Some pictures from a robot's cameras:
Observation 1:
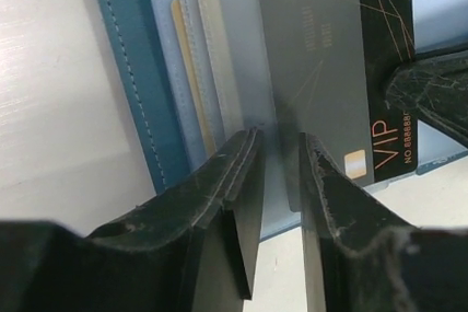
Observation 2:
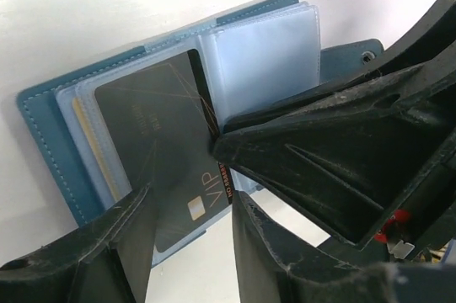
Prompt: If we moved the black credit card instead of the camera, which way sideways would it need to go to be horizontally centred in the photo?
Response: Right.

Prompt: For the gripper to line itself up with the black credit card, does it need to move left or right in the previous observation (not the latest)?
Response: Right.

